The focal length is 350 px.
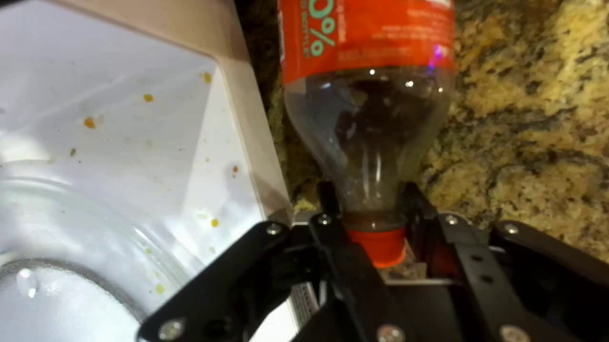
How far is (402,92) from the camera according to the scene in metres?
0.124

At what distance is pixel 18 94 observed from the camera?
14.1 centimetres

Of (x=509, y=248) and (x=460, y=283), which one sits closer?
(x=460, y=283)

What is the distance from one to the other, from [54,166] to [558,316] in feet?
0.754

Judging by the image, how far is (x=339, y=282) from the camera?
0.087 meters

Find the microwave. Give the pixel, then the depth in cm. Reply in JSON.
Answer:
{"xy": [142, 128], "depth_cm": 16.6}

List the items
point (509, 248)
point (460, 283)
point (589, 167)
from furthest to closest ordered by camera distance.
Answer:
point (589, 167)
point (509, 248)
point (460, 283)

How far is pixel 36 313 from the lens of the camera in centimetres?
19.3

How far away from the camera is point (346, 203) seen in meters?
0.147

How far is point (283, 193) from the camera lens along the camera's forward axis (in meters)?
0.174

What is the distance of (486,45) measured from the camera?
0.548 ft

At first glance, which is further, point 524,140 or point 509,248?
point 524,140

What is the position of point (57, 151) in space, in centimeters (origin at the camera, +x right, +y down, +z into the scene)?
(-13.2, -1.1, 18.4)

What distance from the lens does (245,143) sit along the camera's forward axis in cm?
15.3

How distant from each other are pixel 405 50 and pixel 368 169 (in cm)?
4.6

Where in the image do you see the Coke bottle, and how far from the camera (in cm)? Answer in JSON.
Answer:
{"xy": [368, 123], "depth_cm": 12.9}

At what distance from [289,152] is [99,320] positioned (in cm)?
13.5

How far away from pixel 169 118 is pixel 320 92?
75 mm

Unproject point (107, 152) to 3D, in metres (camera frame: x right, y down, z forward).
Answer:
(-0.100, -0.010, 0.175)
